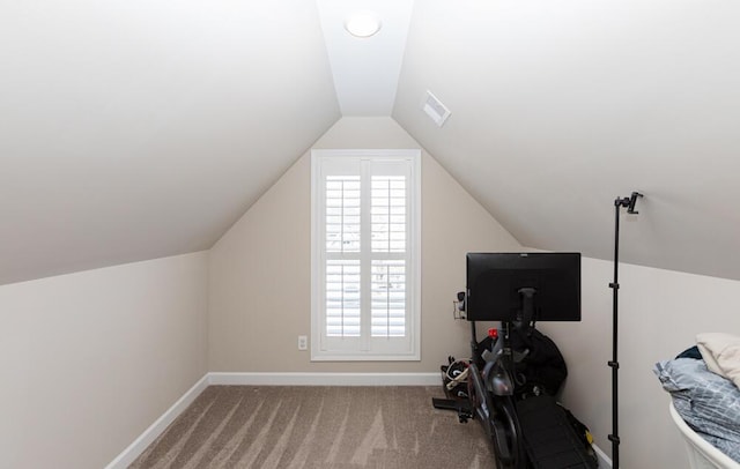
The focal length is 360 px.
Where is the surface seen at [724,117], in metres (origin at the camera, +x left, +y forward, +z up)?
(-0.87, 0.88, 0.29)

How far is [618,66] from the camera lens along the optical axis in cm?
101

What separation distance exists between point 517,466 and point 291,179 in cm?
267

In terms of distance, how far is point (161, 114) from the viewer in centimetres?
133

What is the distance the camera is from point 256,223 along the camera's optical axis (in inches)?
130

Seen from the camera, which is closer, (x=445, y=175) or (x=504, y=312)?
(x=504, y=312)

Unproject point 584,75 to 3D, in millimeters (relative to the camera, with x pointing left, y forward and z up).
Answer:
(-678, 1136, 503)

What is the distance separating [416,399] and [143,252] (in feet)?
7.64

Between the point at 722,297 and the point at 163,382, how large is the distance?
3208 mm

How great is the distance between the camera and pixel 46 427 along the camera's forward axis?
165 cm

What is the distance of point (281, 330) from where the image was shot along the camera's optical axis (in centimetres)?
329

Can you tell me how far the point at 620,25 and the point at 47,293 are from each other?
2.40 metres

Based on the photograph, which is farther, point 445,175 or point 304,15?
point 445,175

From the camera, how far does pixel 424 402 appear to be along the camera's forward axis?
2.94m

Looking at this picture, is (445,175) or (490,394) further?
(445,175)

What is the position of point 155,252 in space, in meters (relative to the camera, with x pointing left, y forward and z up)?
(1.43, 2.40, -0.12)

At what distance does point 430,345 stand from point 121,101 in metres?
2.90

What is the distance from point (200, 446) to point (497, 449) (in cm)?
187

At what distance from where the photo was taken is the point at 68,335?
1.77m

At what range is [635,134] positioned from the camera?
1.16m

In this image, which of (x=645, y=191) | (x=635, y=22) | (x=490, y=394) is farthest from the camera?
(x=490, y=394)

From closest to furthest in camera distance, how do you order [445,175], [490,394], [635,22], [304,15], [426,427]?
[635,22]
[304,15]
[490,394]
[426,427]
[445,175]

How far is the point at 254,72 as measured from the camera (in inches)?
63.1
